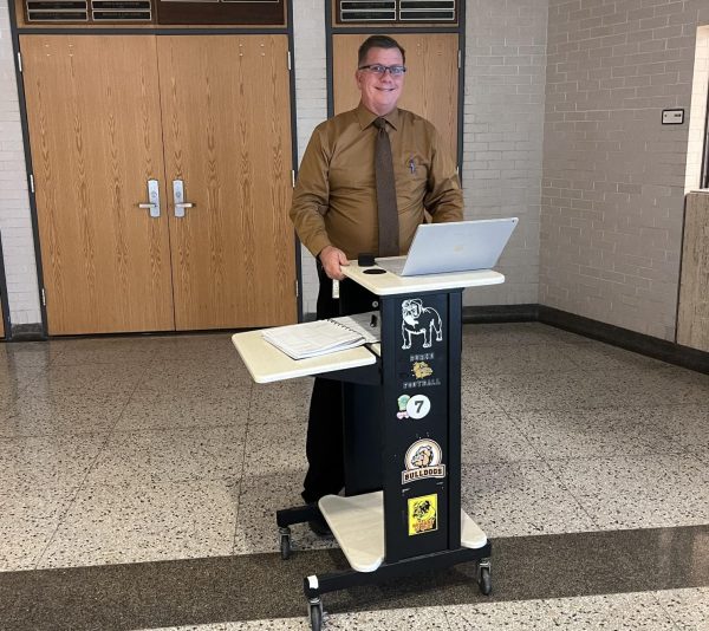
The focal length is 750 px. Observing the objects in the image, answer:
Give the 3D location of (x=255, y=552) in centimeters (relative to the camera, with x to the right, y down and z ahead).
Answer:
(-36, 87, 273)

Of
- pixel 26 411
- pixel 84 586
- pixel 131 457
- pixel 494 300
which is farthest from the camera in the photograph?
pixel 494 300

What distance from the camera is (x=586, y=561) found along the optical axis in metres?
2.62

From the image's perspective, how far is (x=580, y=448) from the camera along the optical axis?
141 inches

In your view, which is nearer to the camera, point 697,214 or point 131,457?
point 131,457

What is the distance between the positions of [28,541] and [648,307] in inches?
160

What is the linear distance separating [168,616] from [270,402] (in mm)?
2005

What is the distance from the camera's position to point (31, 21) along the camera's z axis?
537 cm

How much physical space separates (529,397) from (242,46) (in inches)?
130

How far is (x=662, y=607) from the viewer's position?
2.36 m

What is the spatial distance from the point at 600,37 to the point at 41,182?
4.23 metres

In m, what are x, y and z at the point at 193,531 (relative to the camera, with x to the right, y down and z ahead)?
(-0.62, 0.83, 2.89)

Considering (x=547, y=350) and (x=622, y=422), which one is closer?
(x=622, y=422)

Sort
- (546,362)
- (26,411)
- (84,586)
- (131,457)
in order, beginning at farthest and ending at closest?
(546,362), (26,411), (131,457), (84,586)

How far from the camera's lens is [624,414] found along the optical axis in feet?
13.2

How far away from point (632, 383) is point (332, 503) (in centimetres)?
258

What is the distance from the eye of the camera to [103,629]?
90.9 inches

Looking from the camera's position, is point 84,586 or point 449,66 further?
point 449,66

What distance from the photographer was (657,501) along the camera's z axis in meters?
3.05

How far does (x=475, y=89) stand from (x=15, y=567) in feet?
15.2

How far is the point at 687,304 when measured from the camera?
188 inches

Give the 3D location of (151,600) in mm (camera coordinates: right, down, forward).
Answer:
(-665, 936, 2445)

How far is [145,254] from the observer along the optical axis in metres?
5.80
